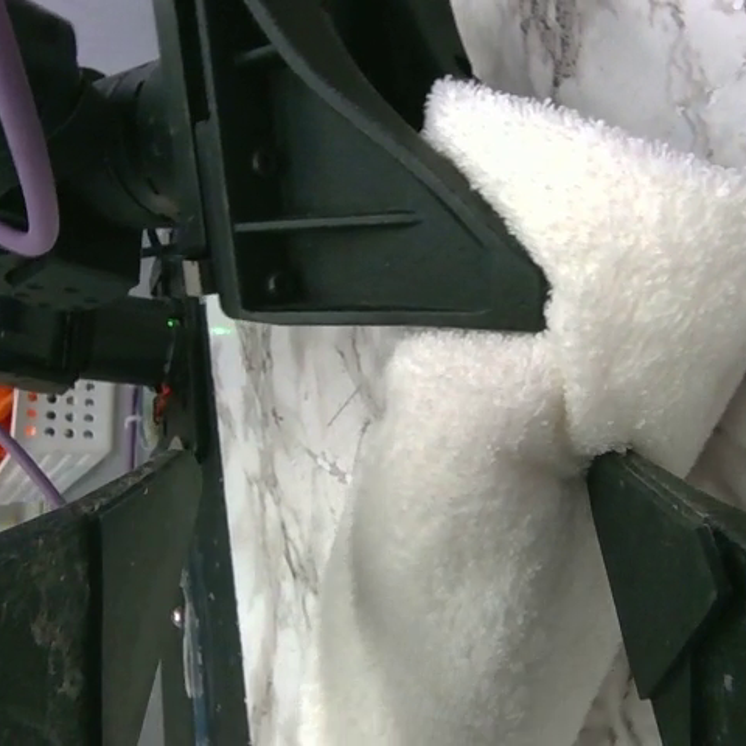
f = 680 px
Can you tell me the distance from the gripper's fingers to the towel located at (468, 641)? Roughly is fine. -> around 4 cm
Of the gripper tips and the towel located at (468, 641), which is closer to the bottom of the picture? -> the towel located at (468, 641)
